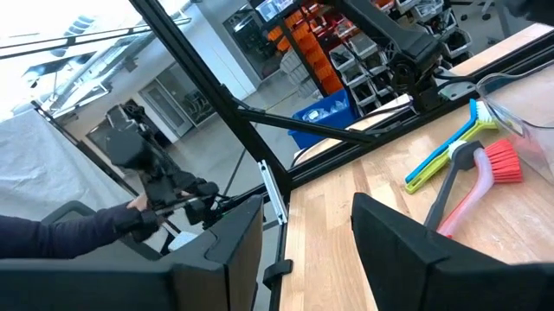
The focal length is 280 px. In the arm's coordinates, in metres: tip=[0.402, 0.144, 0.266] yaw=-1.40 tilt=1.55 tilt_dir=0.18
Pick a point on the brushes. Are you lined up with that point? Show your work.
Brushes: at (464, 164)
Going straight down, the gripper lands: below the picture
Gap right in the picture ≈ 0.152 m
Gap up in the picture ≈ 0.282 m
Picture right, in the arm's axes = (cos(yaw), sin(yaw)) = (cos(-1.40), sin(-1.40)) = (0.170, -0.985)
Picture up, in the arm's axes = (-sin(yaw), cos(yaw)) = (0.985, 0.170)
Move = gap right × picture right + gap up × picture up = 0.152 × (0.170, -0.985) + 0.282 × (0.985, 0.170) = (0.304, -0.102) m
Target = tip + move = (0.402, 0.144) + (0.304, -0.102) = (0.706, 0.042) m
Distance to move = √(0.304² + (-0.102)²) = 0.321 m
Lined up (within 0.02 m)? 0.321 ≥ 0.02, so no
